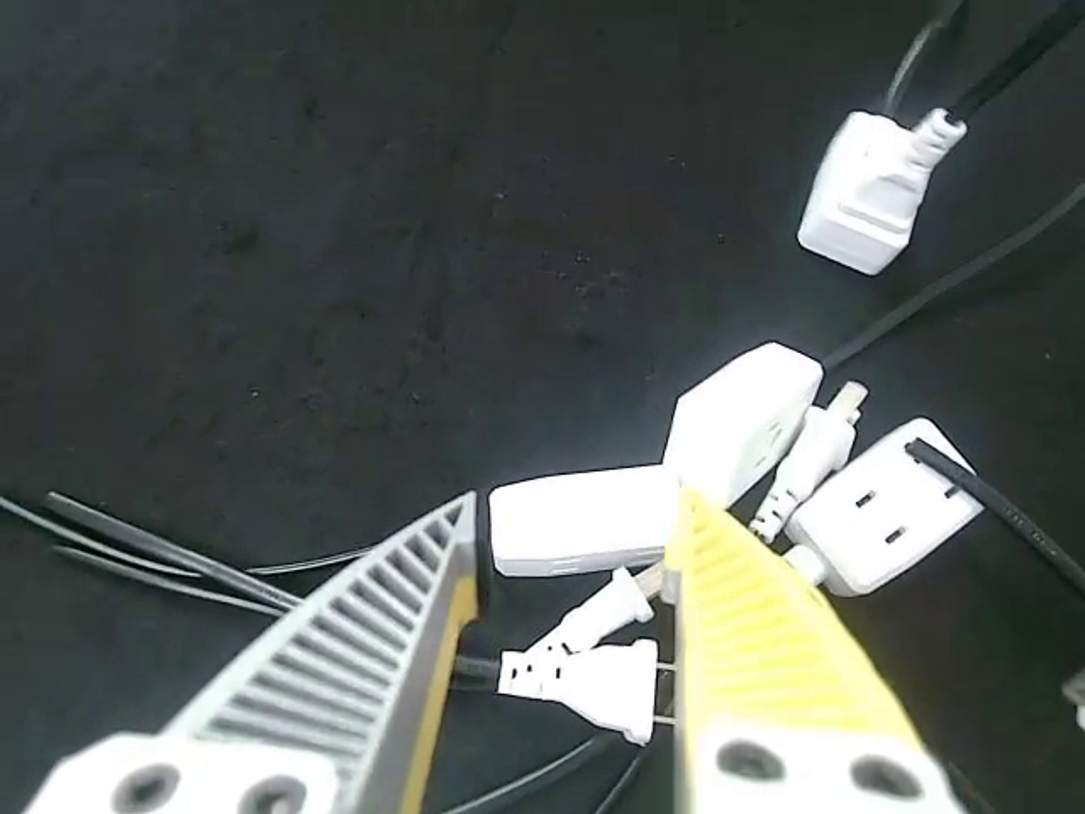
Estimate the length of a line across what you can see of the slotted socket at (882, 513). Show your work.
True span ≈ 4.8 cm
Edges: (823, 559), (958, 454)
Apparent span = √((958 - 823)² + (559 - 454)²) = 171 px
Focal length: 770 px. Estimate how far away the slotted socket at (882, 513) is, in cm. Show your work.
Depth = focal length × true span / apparent span = 770 × 4.8 / 171 = 21.6 cm
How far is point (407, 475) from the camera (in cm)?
21.9
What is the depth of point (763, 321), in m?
0.249
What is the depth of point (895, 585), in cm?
22.2
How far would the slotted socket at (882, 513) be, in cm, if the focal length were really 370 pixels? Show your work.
Depth = focal length × true span / apparent span = 370 × 4.8 / 171 = 10.4 cm
